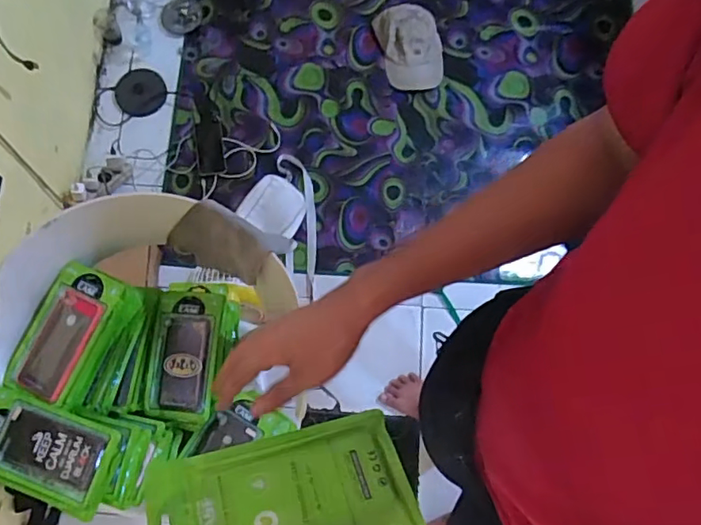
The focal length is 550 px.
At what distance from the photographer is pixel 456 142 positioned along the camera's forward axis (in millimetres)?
1600

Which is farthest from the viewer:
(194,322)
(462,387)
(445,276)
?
(194,322)

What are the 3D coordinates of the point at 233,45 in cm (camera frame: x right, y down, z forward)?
(-36.2, -65.3, 171.3)

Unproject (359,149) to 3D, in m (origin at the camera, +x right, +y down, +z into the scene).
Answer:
(0.019, -0.315, 1.600)

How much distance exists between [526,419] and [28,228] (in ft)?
4.03

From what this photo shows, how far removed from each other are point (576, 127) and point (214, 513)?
40.9 cm

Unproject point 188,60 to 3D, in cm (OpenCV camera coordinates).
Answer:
(-48.4, -59.3, 165.7)

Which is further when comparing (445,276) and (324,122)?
(324,122)

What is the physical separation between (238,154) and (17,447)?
1.04 m

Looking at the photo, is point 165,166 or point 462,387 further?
point 165,166

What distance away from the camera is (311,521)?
0.41 metres

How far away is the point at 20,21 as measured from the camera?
4.577 ft

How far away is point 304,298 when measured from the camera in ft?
4.80

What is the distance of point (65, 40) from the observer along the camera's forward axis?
1.52m

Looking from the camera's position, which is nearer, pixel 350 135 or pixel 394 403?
pixel 394 403

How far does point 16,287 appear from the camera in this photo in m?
0.77

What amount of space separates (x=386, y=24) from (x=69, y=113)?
0.97m

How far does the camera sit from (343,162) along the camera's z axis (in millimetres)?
1588

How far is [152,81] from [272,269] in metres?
1.12

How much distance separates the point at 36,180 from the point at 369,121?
2.952 feet

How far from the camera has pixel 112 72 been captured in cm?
163.4

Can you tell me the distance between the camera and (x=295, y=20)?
1.73m

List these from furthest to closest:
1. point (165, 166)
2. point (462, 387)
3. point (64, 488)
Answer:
1. point (165, 166)
2. point (64, 488)
3. point (462, 387)
